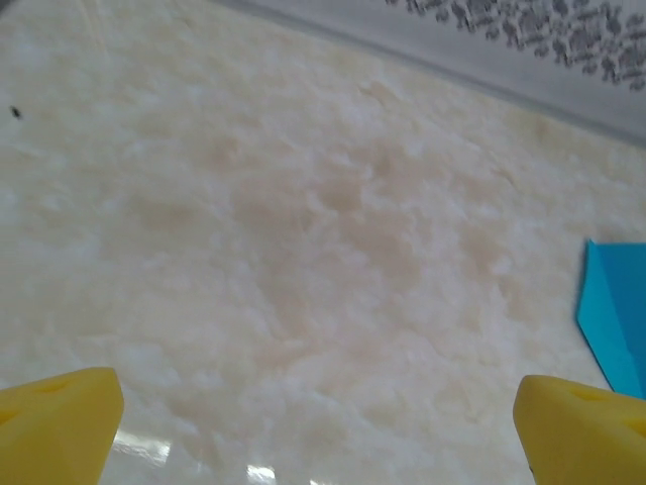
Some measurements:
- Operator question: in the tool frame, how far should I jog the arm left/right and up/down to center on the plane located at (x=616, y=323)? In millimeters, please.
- 257 millimeters right, then 138 millimeters down
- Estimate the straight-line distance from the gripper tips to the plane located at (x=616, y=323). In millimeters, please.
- Approximately 358 millimeters
